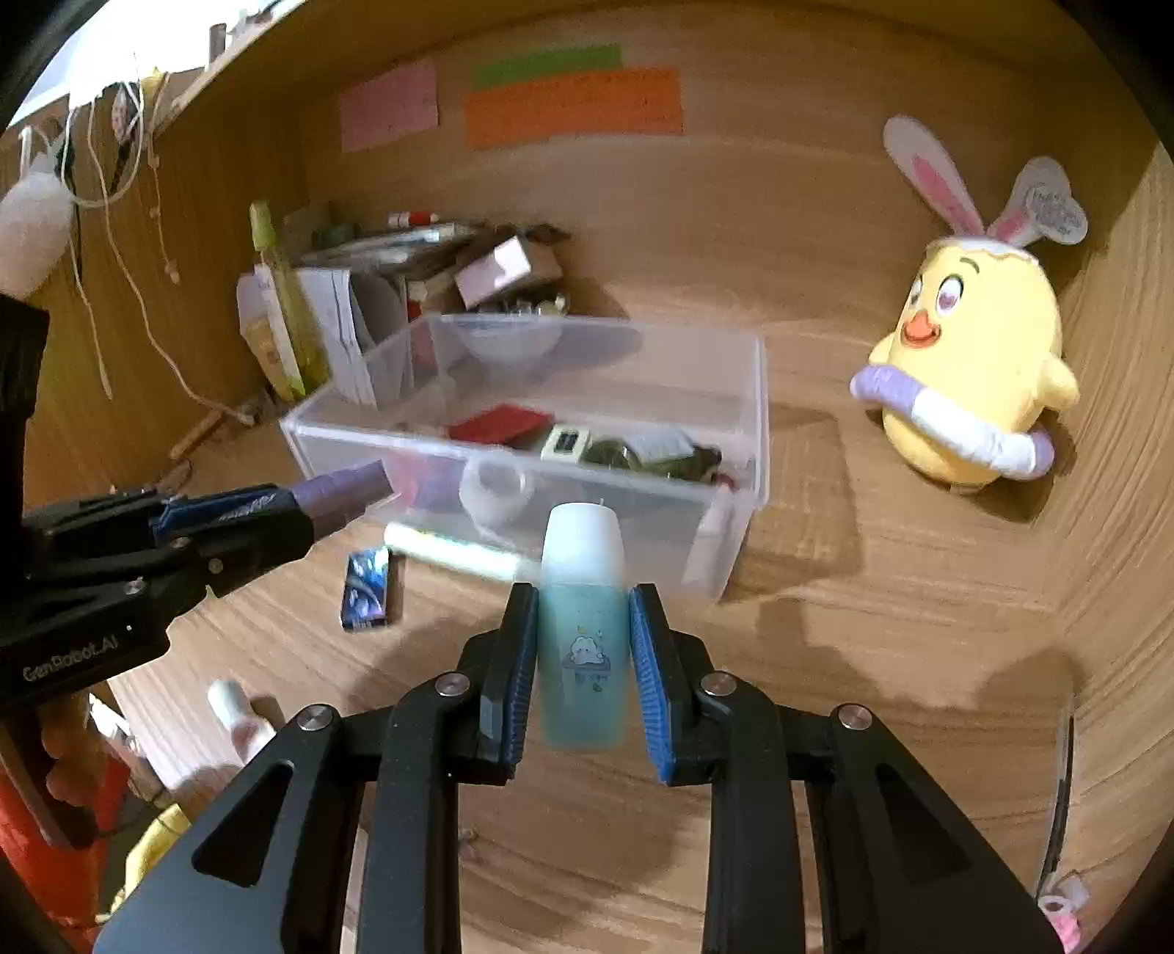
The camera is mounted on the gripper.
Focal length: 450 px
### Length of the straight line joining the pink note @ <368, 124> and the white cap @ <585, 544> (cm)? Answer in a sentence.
A straight line from the pink note @ <368, 124> to the white cap @ <585, 544> would be 53.1 centimeters long.

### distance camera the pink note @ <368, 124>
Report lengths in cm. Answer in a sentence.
From the look of it, the pink note @ <368, 124> is 34.3 centimeters from the camera.

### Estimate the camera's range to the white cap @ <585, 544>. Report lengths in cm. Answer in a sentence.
From the look of it, the white cap @ <585, 544> is 12.7 centimeters from the camera.

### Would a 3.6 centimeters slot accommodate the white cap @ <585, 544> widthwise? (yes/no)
yes

